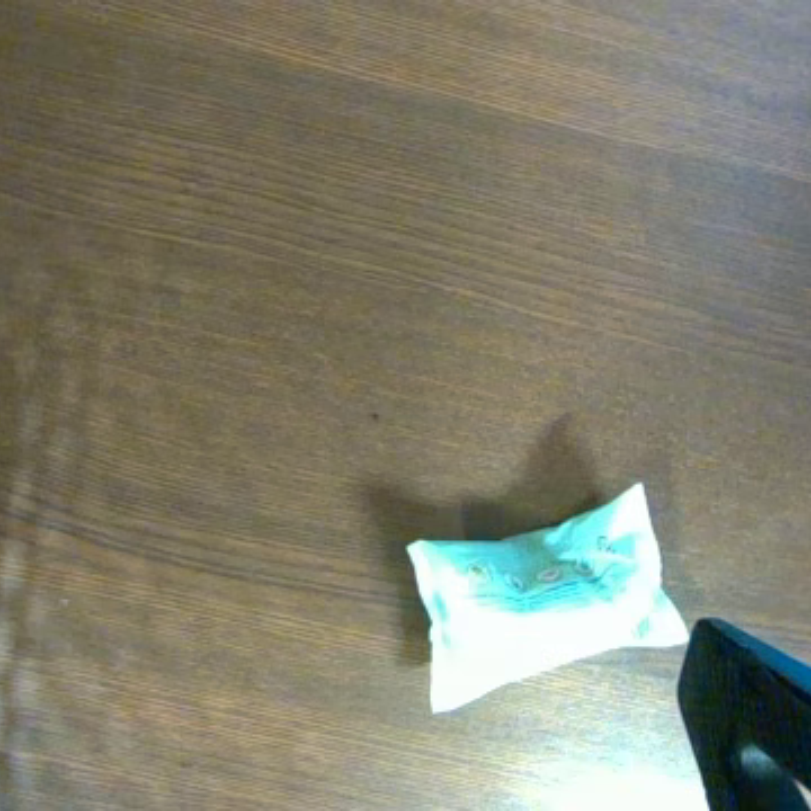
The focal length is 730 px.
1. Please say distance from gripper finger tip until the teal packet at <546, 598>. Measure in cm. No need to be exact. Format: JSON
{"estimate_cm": 27}
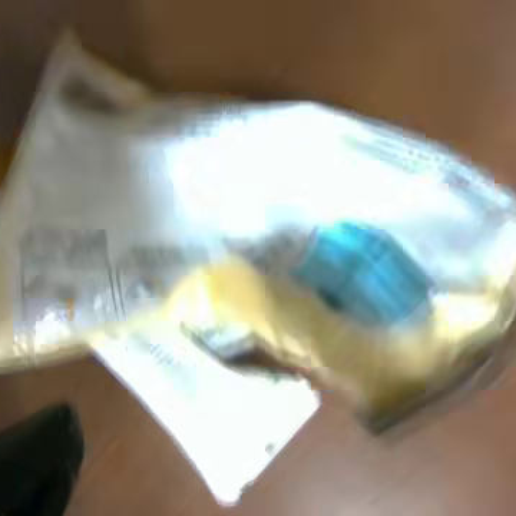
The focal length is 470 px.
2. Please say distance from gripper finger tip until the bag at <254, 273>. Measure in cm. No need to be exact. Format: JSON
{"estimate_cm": 9}
